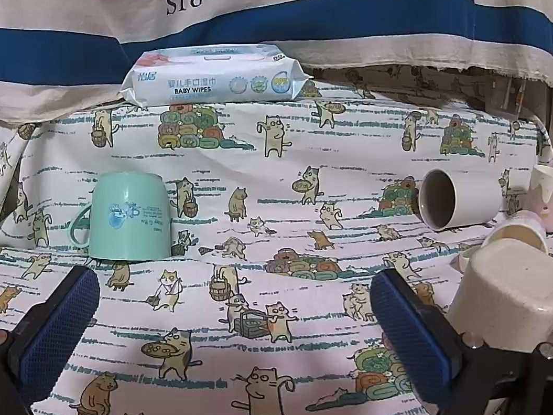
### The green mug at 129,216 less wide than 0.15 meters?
Yes

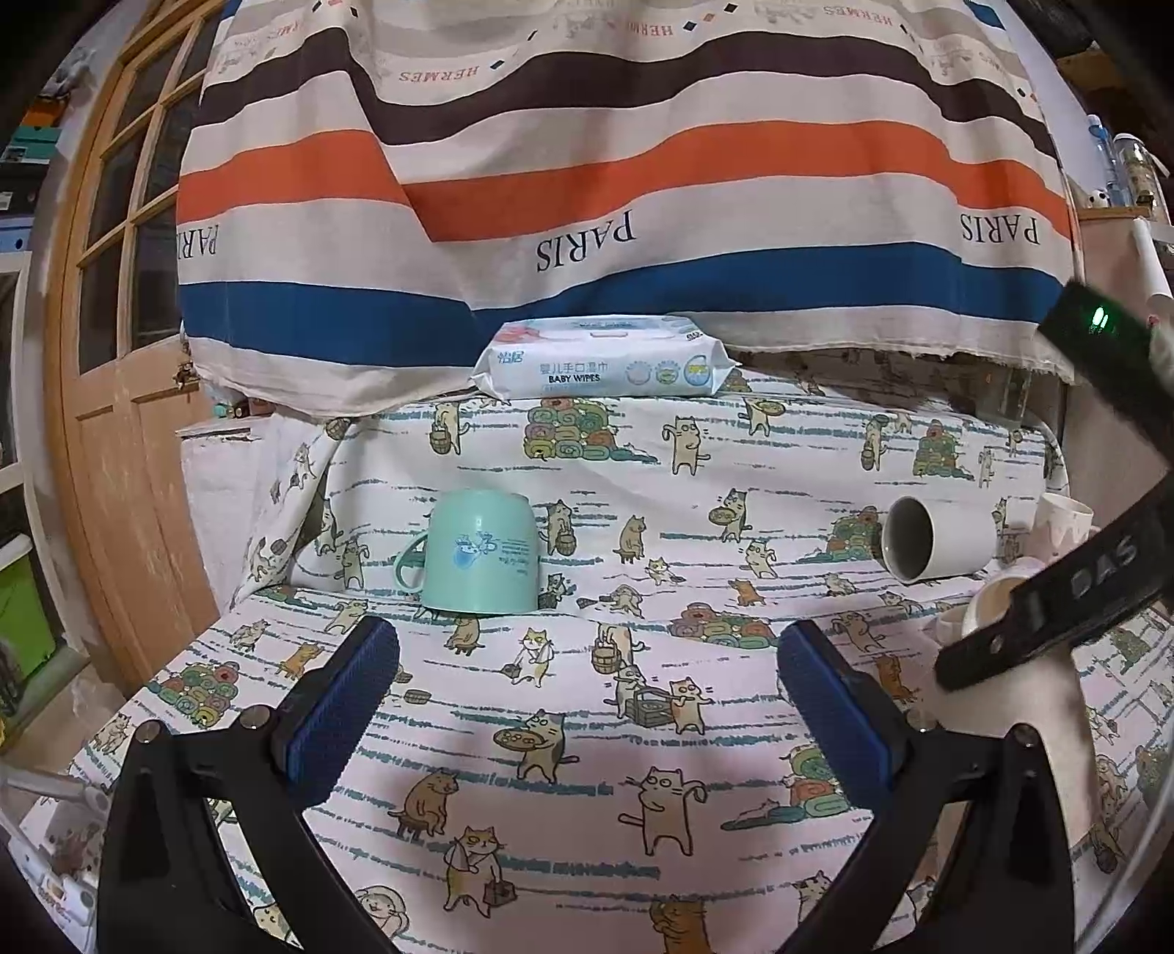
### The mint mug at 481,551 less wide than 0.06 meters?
No

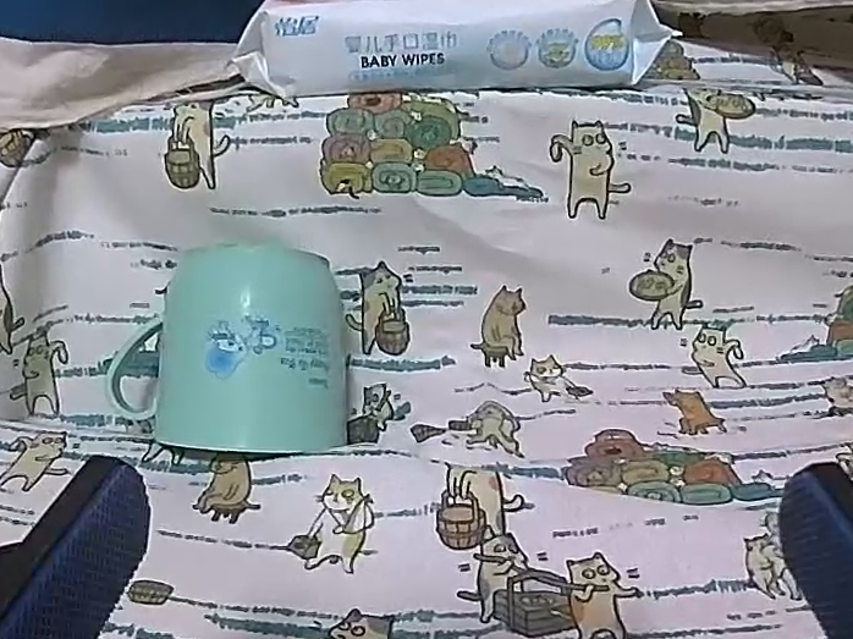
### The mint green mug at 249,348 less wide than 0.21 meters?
Yes

